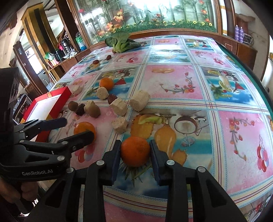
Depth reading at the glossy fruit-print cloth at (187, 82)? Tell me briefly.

Around 18.6 cm.

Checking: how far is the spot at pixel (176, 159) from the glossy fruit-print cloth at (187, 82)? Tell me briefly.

Looks like 15.4 cm.

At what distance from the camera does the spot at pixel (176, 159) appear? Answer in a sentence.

The spot at pixel (176, 159) sits about 10.8 cm away.

